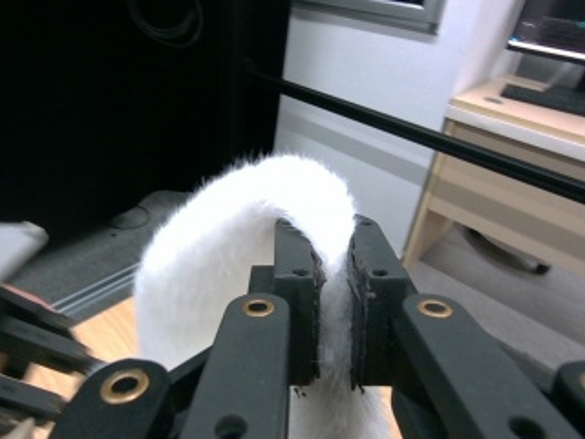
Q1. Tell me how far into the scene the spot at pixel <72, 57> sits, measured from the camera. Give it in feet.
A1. 4.0 feet

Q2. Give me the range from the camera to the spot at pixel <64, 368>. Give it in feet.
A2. 0.8 feet

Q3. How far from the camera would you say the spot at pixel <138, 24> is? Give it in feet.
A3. 4.3 feet

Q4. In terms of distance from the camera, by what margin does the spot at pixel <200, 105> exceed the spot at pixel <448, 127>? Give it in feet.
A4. 1.5 feet

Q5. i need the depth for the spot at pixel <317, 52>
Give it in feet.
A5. 4.7 feet

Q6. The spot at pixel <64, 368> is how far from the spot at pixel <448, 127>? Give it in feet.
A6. 4.2 feet

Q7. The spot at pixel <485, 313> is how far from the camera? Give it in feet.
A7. 4.8 feet

